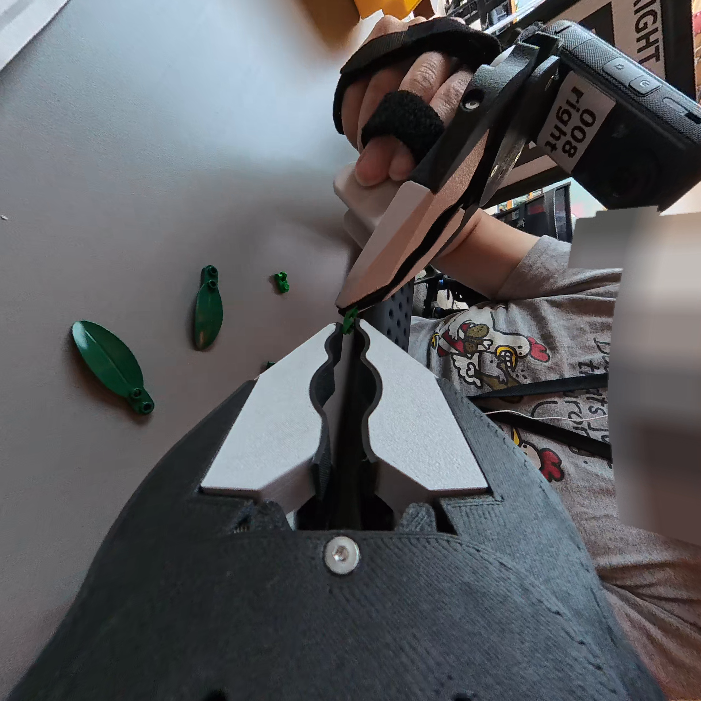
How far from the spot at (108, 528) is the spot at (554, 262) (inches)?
Around 19.0in.
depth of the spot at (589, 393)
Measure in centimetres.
Around 32.6cm.
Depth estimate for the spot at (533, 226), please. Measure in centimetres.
Around 160.3cm.
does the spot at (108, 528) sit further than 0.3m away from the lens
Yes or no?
No.
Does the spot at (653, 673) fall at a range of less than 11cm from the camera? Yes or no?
No.
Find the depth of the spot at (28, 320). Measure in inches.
Around 4.3in.
